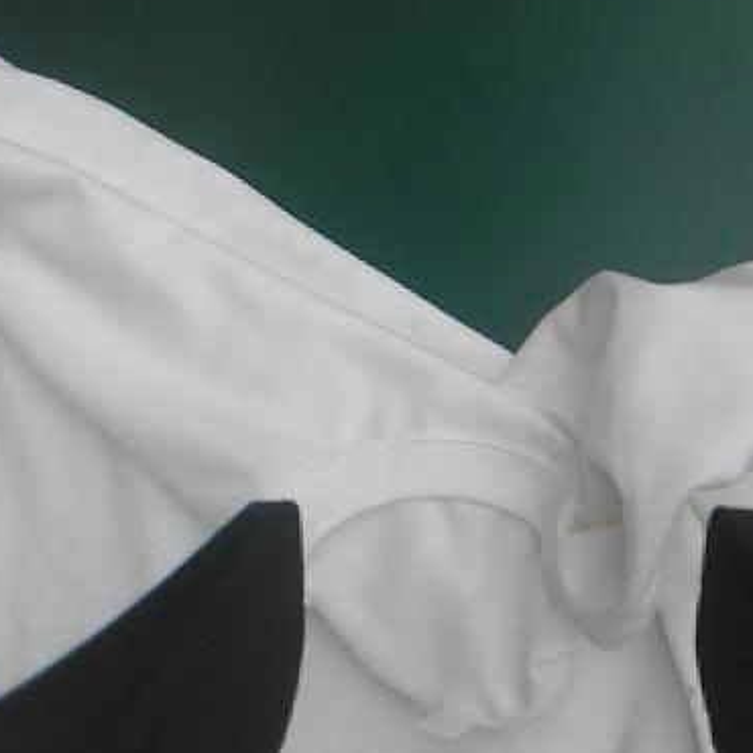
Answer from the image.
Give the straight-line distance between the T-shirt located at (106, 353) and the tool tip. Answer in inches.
approximately 12.0 inches

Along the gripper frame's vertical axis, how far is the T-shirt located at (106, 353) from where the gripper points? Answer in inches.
down 3.1 inches

